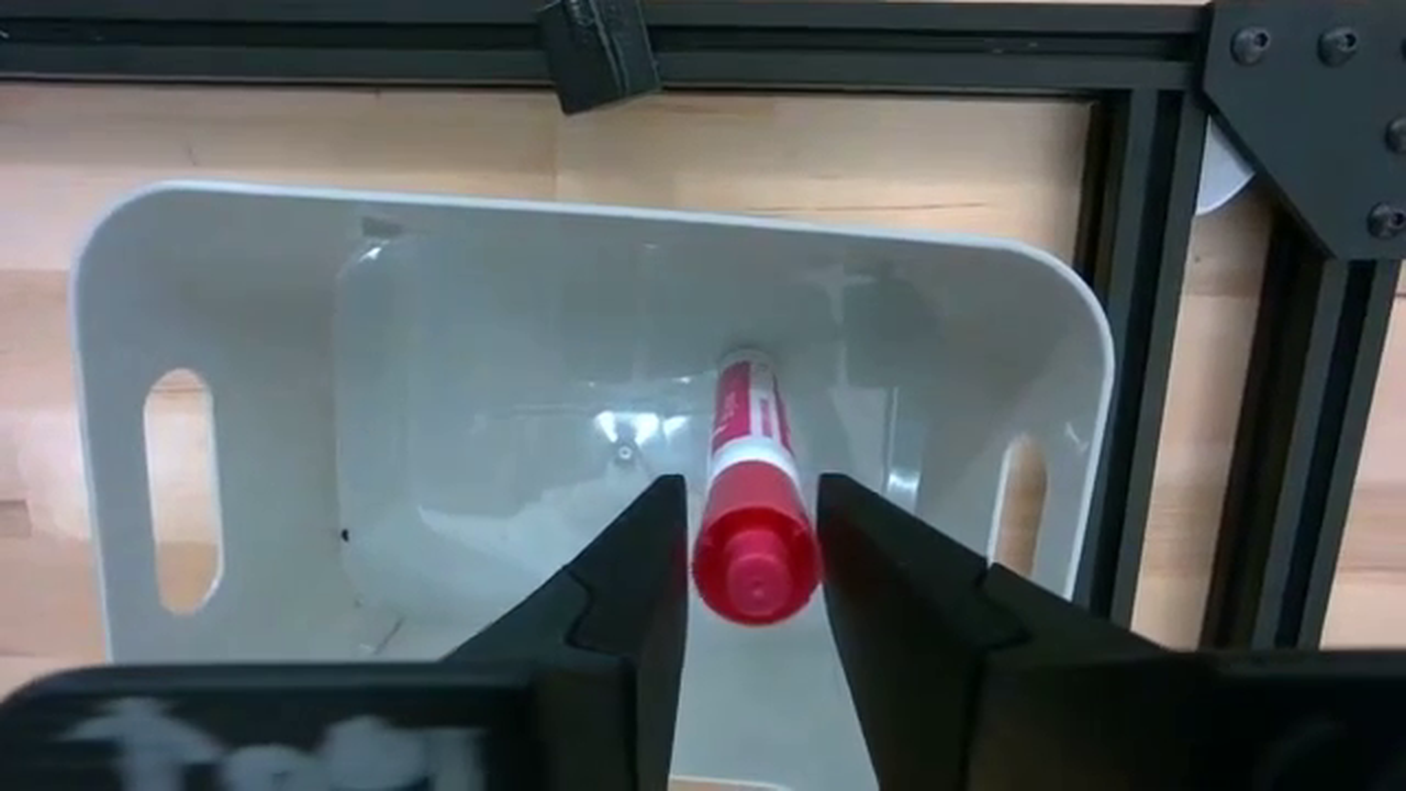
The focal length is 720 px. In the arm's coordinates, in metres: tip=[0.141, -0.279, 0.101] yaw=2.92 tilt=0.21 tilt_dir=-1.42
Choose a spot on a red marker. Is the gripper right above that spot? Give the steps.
Red marker: pixel (754, 550)
Going straight down, the gripper lands at: (769, 513)
Gap right in the image: about -0.002 m
Gap up in the image: about 0.000 m
Image right, in the arm's axes = (cos(yaw), sin(yaw)) = (cos(2.92), sin(2.92)) = (-0.976, 0.220)
Image up, in the arm's axes = (-sin(yaw), cos(yaw)) = (-0.220, -0.976)
Move = gap right * image right + gap up * image up = -0.002 * (-0.976, 0.220) + 0.000 * (-0.220, -0.976) = (0.002, 0.000) m
New position = tip + move = (0.141, -0.279) + (0.002, 0.000) = (0.143, -0.279) m
Distance to move = sqrt(0.002^2 + 0.000^2) = 0.002 m
Lined up (within 0.02 m)? 0.002 < 0.02, so yes
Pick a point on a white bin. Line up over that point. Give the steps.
White bin: pixel (451, 350)
Going straight down, the gripper lands at: (769, 513)
Gap right in the image: about -0.094 m
Gap up in the image: about 0.013 m
Image right, in the arm's axes = (cos(yaw), sin(yaw)) = (cos(2.92), sin(2.92)) = (-0.976, 0.220)
Image up, in the arm's axes = (-sin(yaw), cos(yaw)) = (-0.220, -0.976)
Move = gap right * image right + gap up * image up = -0.094 * (-0.976, 0.220) + 0.013 * (-0.220, -0.976) = (0.089, -0.033) m
New position = tip + move = (0.141, -0.279) + (0.089, -0.033) = (0.230, -0.312) m
Distance to move = sqrt(0.089^2 + (-0.033)^2) = 0.095 m
Already lined up (within 0.02 m)? 0.095 >= 0.02, so no
